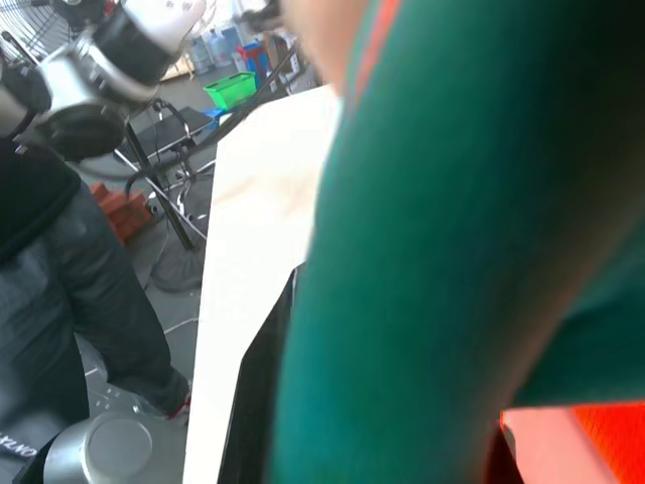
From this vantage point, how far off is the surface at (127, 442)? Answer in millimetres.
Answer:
~360 mm
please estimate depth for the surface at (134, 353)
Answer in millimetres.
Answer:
~858 mm
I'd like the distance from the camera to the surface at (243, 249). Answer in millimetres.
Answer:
~378 mm
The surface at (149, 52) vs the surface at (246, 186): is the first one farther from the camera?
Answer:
nope
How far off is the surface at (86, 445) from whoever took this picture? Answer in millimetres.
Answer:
~347 mm
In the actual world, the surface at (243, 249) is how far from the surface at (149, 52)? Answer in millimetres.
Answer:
~180 mm
